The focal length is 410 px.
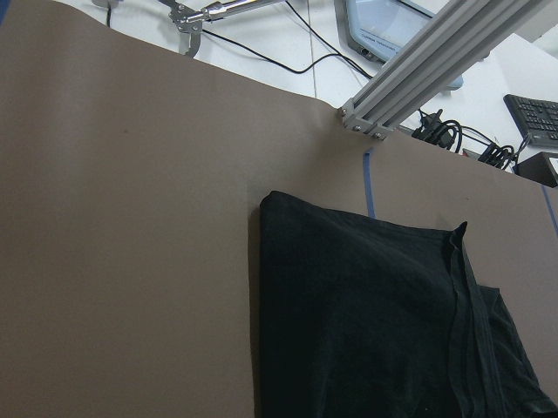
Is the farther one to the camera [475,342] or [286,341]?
[475,342]

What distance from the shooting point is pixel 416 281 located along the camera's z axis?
44.9cm

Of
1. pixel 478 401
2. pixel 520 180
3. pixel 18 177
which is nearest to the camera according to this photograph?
pixel 18 177

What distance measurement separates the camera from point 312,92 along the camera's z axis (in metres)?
0.68

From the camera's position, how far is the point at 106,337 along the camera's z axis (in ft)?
0.96

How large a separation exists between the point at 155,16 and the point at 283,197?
363mm

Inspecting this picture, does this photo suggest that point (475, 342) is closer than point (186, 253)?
No

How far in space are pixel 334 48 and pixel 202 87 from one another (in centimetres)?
41.6

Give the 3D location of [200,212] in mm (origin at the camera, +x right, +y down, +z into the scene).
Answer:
(-72, 1, 372)

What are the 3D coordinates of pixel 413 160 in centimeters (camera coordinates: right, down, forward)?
(18.5, -7.0, 55.8)

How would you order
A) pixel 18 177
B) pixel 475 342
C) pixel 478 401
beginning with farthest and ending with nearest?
pixel 475 342 → pixel 478 401 → pixel 18 177

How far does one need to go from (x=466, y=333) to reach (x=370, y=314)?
130 mm

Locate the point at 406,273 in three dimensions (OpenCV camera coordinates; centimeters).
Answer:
(14.1, 6.9, 44.8)

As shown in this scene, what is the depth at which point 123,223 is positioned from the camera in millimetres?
333

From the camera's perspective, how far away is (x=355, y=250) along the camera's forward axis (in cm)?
43.1

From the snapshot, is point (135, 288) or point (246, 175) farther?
point (246, 175)

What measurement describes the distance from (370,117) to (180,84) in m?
0.23

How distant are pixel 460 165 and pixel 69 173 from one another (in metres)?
0.53

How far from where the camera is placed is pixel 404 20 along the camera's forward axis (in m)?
0.87

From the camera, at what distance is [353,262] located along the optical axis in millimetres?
425

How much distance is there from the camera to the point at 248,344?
0.34 meters

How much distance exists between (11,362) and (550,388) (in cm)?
57.8

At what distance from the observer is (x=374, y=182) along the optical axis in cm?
50.2
